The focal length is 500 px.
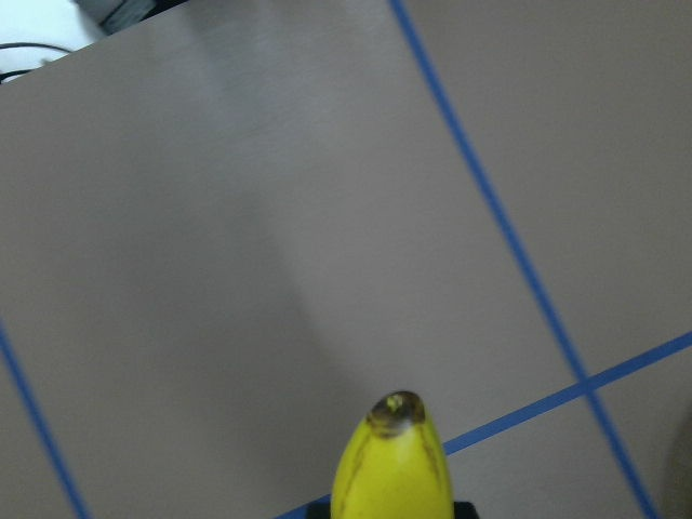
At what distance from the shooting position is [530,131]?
1.291 ft

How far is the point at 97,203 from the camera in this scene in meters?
0.39

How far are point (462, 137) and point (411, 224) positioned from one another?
8.0 centimetres

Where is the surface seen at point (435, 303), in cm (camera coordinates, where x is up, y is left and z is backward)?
(-3.5, -6.9, -38.7)

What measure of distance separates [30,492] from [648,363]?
0.48m

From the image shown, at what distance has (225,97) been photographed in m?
0.39

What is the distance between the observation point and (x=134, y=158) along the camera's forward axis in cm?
38.9

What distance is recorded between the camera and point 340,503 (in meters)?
0.15

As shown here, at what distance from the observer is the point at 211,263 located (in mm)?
387

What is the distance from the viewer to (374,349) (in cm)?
38.5

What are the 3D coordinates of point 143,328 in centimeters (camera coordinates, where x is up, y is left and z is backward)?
(-5.4, 15.6, -38.4)

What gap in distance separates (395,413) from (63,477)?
0.35 m

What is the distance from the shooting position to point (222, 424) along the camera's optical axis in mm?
381

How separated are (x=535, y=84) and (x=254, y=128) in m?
0.23

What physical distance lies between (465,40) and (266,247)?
0.746ft

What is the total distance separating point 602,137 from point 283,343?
0.980 feet

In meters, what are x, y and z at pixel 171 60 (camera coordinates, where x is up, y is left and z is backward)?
(0.156, 0.138, -0.393)

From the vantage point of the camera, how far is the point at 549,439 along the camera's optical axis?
38.3 centimetres
